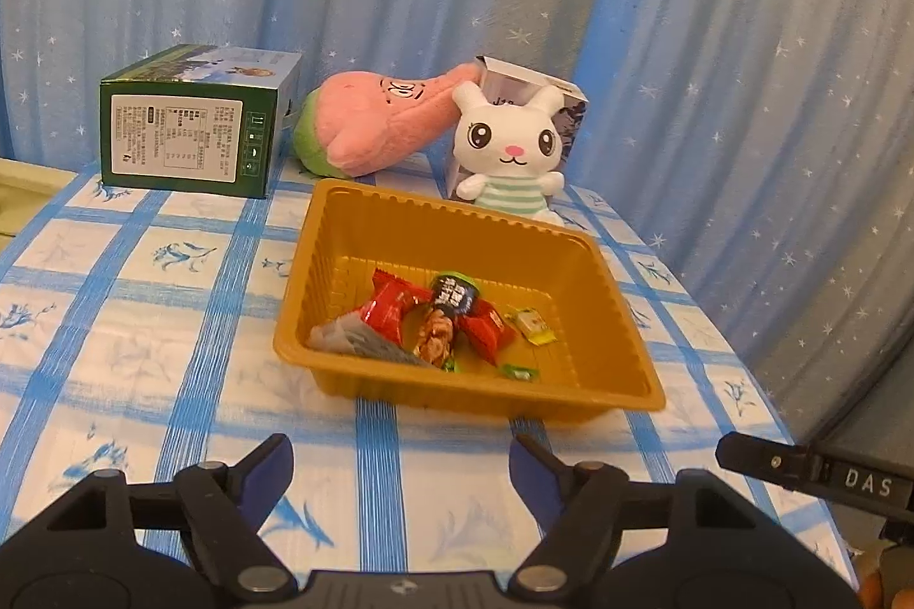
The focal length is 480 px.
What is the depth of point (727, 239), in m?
0.748
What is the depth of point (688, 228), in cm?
78.9
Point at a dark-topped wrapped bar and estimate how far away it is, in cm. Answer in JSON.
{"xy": [448, 314], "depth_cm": 37.6}
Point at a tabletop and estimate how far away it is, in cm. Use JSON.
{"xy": [97, 333], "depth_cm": 30.7}
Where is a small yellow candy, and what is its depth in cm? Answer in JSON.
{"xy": [534, 325], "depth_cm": 41.3}
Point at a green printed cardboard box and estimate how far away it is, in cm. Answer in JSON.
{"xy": [193, 129], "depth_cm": 43.3}
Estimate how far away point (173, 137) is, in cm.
43.4
